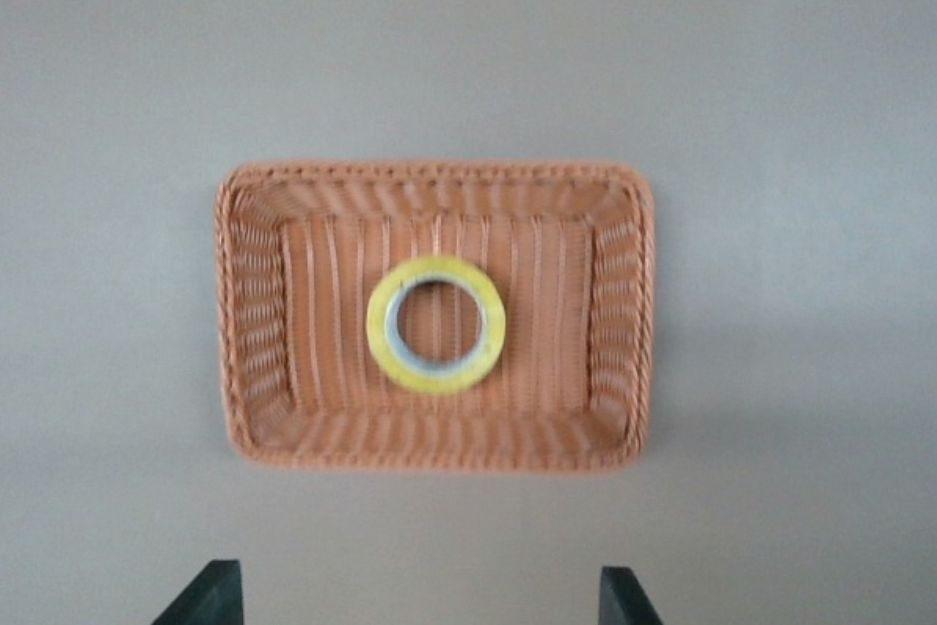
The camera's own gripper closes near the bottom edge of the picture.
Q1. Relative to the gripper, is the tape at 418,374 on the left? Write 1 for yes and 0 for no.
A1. 1

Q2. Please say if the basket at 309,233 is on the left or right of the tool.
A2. left

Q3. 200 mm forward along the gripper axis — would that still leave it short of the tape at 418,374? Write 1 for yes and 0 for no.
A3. 1

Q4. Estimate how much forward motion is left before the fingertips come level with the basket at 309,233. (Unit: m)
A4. 0.382 m

